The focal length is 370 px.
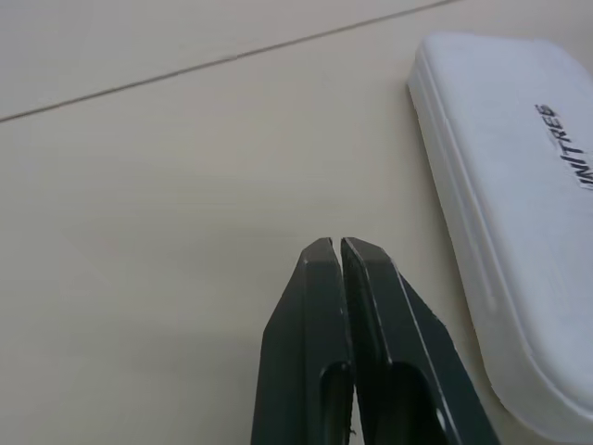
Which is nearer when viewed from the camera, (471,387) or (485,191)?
(471,387)

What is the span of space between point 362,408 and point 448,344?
0.020 metres

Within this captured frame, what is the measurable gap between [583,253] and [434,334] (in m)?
0.064

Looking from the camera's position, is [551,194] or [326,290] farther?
[551,194]

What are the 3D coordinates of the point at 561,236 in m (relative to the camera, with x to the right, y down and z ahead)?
(0.075, 0.004, 0.102)

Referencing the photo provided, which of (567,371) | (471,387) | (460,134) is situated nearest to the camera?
(471,387)

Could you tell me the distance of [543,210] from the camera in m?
0.106

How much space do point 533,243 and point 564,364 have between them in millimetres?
34

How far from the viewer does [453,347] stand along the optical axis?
0.201 ft

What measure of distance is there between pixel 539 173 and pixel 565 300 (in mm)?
44

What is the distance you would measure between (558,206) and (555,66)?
0.098 metres

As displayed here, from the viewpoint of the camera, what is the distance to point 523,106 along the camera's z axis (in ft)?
0.478

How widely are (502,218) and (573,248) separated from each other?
0.76 inches

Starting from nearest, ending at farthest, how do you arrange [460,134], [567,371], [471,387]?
1. [471,387]
2. [567,371]
3. [460,134]

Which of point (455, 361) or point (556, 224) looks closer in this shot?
point (455, 361)

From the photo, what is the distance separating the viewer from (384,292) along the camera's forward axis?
68 mm

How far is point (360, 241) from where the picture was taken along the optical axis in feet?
0.294

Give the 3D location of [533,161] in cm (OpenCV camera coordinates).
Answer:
(8.0, -2.1, 12.3)

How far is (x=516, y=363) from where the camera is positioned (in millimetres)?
92

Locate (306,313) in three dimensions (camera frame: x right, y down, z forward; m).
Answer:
(0.002, 0.015, 0.063)

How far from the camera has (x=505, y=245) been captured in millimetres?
106

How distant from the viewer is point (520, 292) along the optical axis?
98mm

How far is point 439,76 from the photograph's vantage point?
0.514ft
